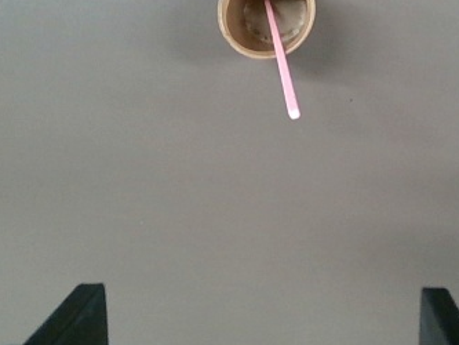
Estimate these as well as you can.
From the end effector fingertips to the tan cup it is 42.7 cm.
